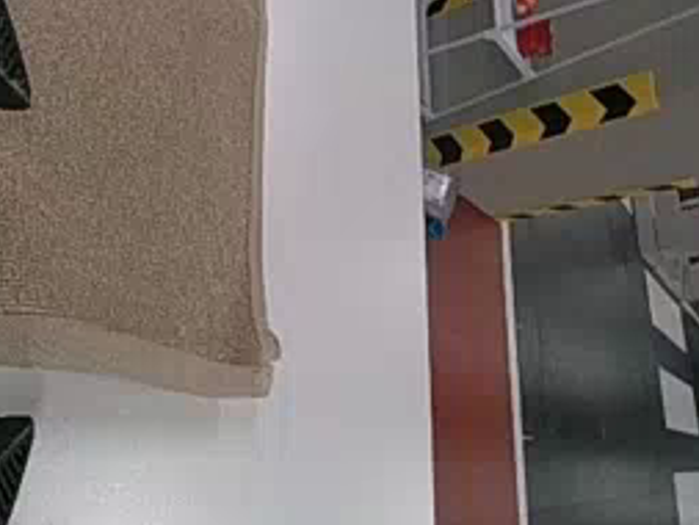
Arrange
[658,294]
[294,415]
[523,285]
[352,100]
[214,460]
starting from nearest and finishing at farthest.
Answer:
[214,460] → [294,415] → [352,100] → [523,285] → [658,294]

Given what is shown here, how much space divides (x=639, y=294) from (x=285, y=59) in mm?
6103

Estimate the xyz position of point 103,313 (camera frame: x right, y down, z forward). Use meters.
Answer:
(-0.092, 0.019, 0.215)

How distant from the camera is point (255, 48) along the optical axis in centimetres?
31.6

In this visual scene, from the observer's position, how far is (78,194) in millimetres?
213

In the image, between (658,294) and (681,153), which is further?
(658,294)

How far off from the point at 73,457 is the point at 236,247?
119 millimetres

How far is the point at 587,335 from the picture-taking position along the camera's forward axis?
4.106 m

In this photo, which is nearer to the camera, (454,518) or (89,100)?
(89,100)

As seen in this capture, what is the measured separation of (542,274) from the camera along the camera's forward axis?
11.502 ft

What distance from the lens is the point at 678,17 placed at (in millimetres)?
1838

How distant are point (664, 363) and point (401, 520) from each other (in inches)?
264.97

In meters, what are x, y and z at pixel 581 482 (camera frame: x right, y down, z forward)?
(1.272, 1.223, 3.519)

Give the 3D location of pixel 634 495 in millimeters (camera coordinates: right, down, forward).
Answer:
(1971, 1640, 4482)

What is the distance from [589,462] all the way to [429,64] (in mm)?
2601

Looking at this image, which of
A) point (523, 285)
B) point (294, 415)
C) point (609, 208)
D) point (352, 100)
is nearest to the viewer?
point (294, 415)

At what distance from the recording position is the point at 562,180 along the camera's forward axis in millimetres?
2528

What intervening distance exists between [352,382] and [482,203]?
2499mm

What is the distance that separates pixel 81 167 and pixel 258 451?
0.506 ft

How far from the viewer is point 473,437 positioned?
243.4 cm

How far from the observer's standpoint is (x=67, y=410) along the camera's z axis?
205 millimetres

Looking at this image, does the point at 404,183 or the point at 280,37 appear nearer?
the point at 280,37

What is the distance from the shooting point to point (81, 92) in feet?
0.722
